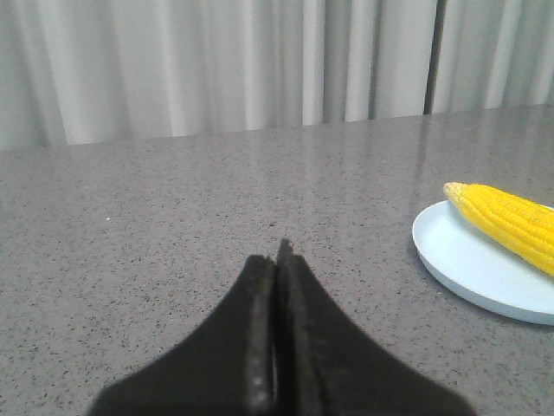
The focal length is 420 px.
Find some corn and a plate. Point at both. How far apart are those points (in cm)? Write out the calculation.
Corn: at (512, 220), depth ≈ 38.8 cm
Plate: at (464, 259), depth ≈ 39.7 cm
Difference across the image ≈ 5.4 cm
Depth difference = 39.7 − 38.8 = 0.9 cm
Distance = √(difference across the image² + depth difference²) = √(5.4² + 0.9²) = 5.5 cm
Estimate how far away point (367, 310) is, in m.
0.343
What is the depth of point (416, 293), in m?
0.361
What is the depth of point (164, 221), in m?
0.479
